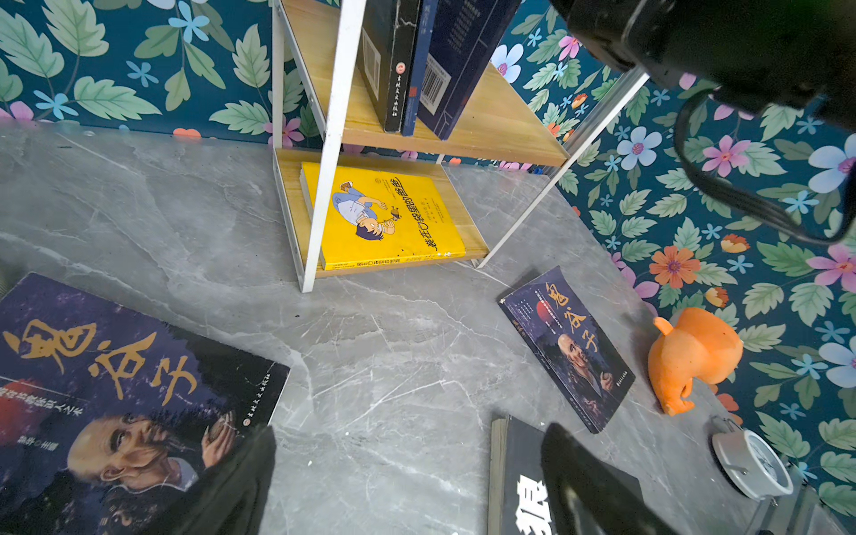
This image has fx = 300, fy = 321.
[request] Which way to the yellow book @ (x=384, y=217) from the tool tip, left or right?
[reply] Looks like left.
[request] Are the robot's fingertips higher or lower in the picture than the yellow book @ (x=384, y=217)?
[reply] In the picture, the robot's fingertips appear lower than the yellow book @ (x=384, y=217).
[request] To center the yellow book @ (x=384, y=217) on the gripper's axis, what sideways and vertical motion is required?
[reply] It's 3.1 cm left and 3.4 cm down.
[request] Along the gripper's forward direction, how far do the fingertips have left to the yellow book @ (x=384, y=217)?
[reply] 33.3 cm ahead.
